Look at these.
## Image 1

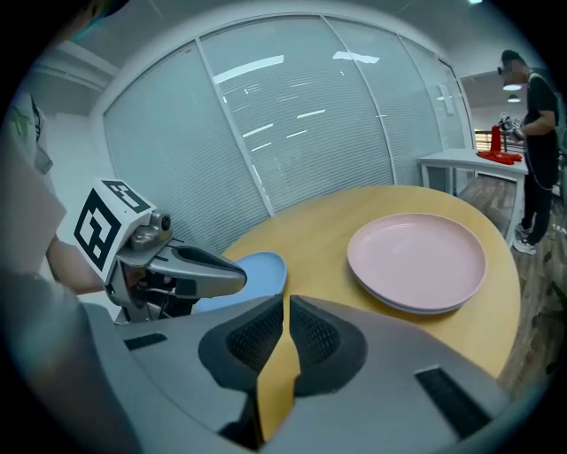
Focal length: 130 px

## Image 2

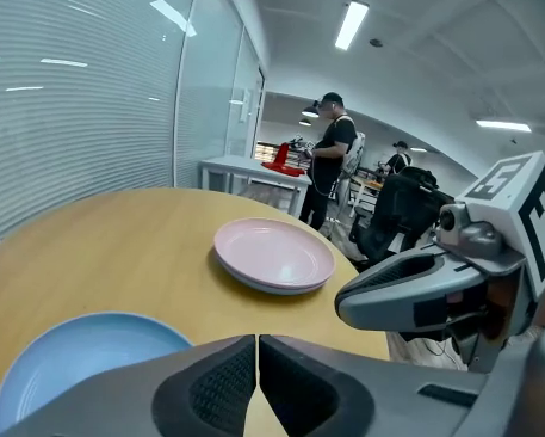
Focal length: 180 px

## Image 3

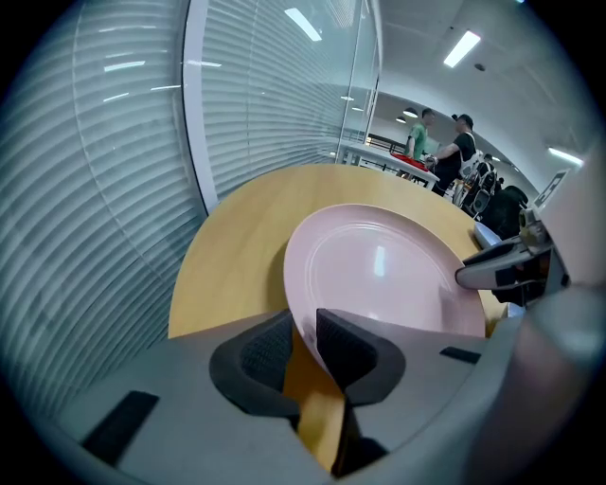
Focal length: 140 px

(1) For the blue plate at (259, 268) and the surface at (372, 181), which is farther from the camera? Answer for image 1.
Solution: The surface at (372, 181).
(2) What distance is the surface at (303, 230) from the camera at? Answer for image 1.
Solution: About 20.8 inches.
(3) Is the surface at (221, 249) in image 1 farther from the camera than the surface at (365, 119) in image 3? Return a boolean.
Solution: False
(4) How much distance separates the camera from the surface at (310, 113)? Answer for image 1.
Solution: About 30.0 inches.
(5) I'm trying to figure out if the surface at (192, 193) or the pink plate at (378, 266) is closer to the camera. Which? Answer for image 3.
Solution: The pink plate at (378, 266).
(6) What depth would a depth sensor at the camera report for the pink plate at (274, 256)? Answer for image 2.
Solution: About 15.6 inches.
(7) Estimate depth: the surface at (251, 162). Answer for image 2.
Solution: About 80.7 inches.
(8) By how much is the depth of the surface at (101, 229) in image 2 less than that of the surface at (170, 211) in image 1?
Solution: 19.5 inches.
